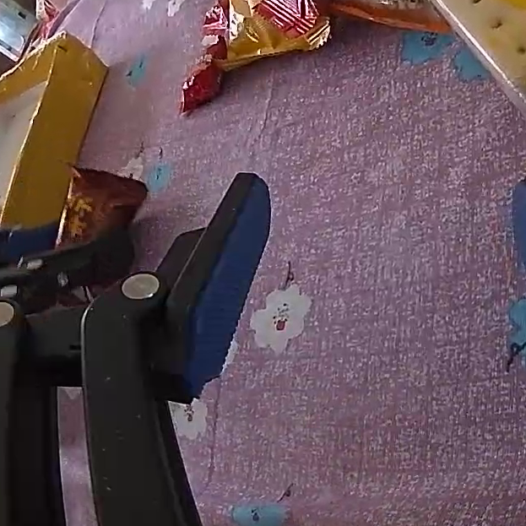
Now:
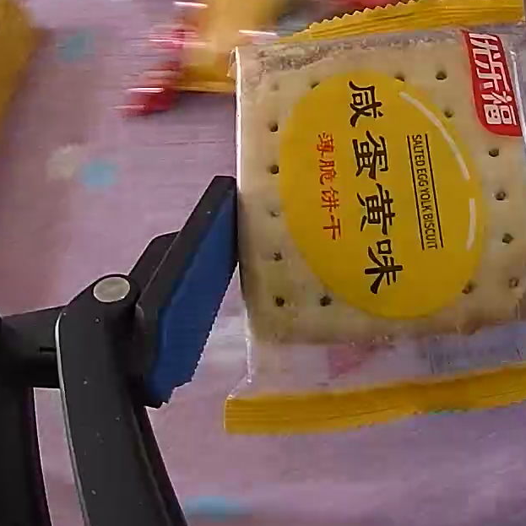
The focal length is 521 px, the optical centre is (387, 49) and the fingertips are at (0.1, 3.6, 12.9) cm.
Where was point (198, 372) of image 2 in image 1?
[230, 359]
